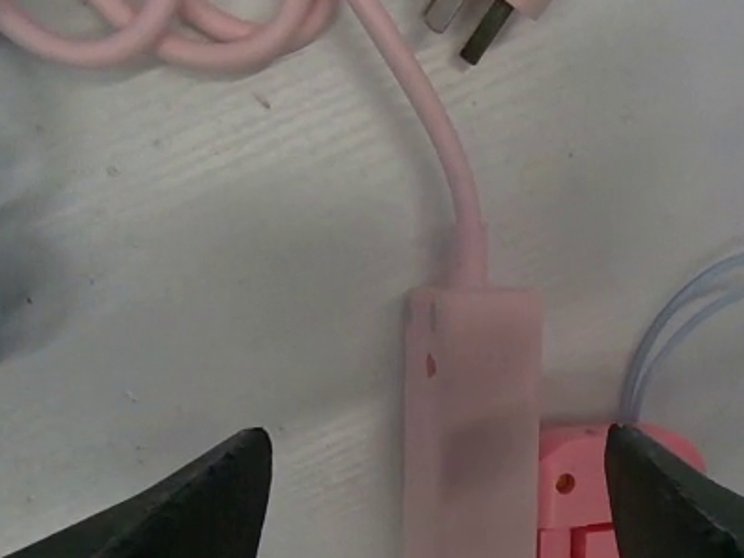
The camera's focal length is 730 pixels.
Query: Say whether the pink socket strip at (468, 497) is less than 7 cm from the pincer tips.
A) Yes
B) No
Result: A
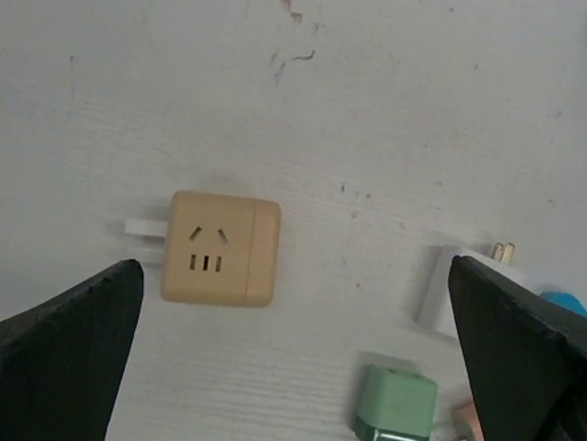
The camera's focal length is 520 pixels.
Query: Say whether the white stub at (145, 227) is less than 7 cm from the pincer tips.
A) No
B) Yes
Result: A
